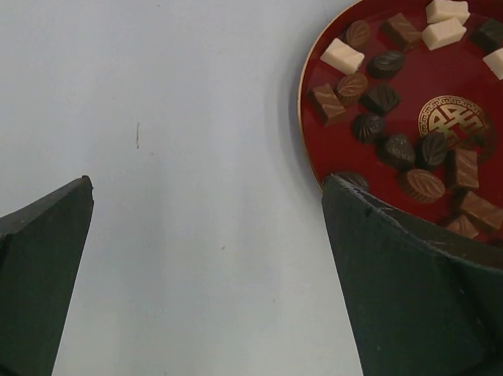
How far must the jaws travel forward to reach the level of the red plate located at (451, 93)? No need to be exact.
Around 7 inches.

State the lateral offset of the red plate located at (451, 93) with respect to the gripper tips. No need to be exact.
Right 9 inches.

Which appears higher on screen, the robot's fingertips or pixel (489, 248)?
The robot's fingertips.

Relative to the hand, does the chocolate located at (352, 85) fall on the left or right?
Right.

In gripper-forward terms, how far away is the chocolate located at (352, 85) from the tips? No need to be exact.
Around 7 inches.

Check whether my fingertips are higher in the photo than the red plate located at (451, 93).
No.

